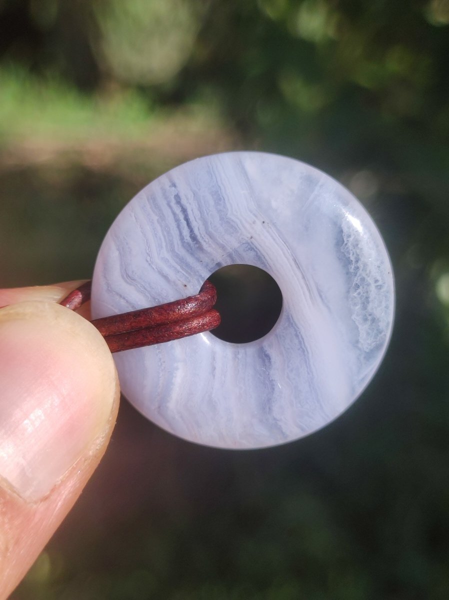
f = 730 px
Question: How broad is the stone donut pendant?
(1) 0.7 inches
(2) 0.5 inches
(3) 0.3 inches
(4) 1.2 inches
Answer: 4

